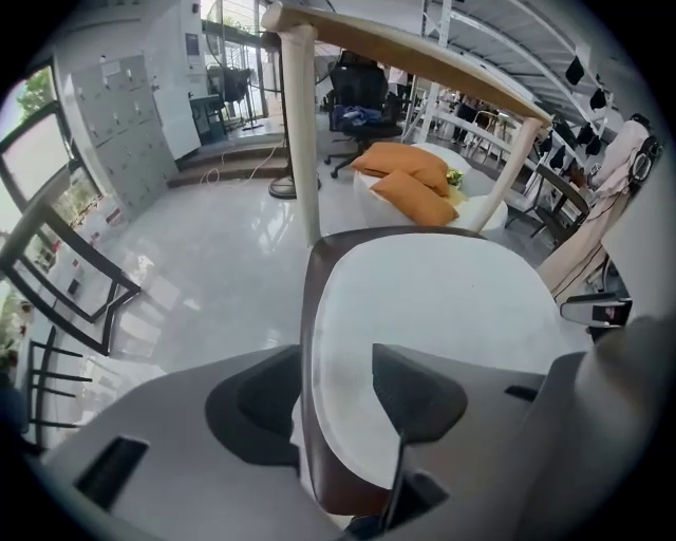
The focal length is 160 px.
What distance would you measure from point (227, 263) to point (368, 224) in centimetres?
82.3

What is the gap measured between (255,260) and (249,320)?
0.329 meters

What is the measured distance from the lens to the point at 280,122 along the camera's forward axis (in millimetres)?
2316

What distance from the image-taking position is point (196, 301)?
66.6 cm

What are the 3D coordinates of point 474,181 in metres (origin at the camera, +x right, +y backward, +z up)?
(0.935, -0.802, 0.574)

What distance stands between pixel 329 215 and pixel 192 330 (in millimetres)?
1007

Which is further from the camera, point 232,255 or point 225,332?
point 232,255

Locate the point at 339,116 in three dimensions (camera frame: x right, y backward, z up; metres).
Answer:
(0.034, -1.007, 1.198)

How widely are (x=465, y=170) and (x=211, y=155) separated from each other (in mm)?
2759

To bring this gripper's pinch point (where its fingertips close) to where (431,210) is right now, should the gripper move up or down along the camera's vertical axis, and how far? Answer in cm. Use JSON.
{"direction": "up", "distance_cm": 27.3}

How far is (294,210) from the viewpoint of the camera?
1051mm

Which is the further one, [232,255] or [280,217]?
[280,217]

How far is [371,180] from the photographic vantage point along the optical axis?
806 millimetres

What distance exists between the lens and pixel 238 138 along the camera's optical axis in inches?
65.82

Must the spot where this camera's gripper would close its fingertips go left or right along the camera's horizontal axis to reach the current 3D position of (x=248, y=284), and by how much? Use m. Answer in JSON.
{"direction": "left", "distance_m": 0.433}

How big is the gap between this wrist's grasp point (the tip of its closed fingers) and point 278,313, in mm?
625

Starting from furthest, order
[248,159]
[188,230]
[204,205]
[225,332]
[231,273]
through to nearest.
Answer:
[248,159], [204,205], [188,230], [231,273], [225,332]

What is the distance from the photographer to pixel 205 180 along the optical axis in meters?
1.418

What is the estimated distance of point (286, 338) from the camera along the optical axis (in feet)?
1.984

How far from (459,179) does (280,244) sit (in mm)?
1172

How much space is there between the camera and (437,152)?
0.905 meters

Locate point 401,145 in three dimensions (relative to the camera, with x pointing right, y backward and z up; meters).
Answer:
(0.432, -0.856, 0.789)

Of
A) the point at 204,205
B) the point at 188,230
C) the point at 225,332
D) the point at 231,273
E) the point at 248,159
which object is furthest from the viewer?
the point at 248,159

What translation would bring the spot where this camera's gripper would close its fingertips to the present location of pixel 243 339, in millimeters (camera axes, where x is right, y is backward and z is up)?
(-394, -480, -255)

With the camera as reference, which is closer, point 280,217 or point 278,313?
point 278,313

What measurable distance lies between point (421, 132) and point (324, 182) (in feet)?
2.920

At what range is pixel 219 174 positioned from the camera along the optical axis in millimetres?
1381
